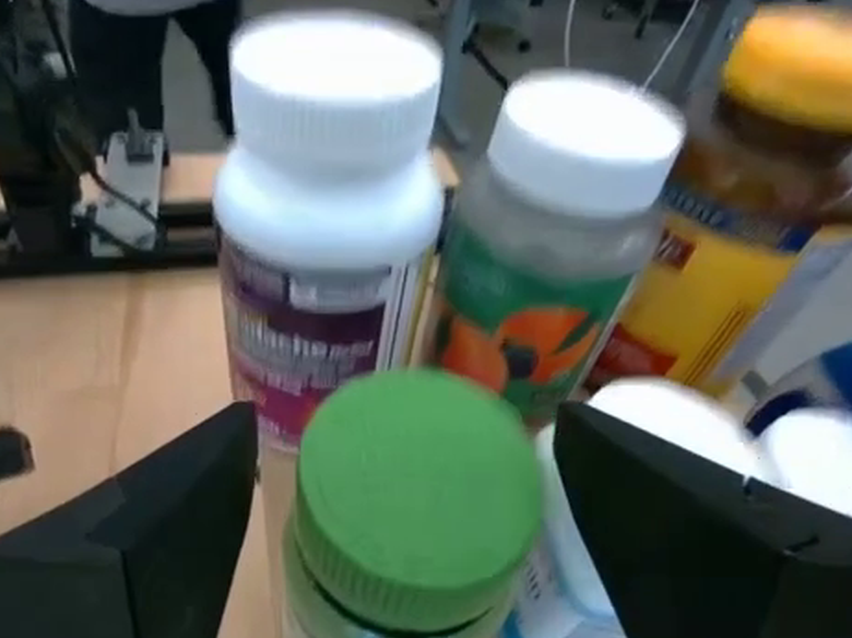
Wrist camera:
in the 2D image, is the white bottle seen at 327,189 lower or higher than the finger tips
In the 2D image, the white bottle seen at 327,189 appears higher than the finger tips.
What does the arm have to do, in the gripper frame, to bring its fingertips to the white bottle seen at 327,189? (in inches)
Shift 0.6 inches left, 1.4 inches up and 2.0 inches forward.
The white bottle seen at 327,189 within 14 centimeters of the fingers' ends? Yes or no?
Yes
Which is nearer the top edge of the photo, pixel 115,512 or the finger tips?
The finger tips are nearer the top of the photo than pixel 115,512.
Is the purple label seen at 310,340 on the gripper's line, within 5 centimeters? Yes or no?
Yes
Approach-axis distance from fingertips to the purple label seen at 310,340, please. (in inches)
Around 2.2 inches to go.
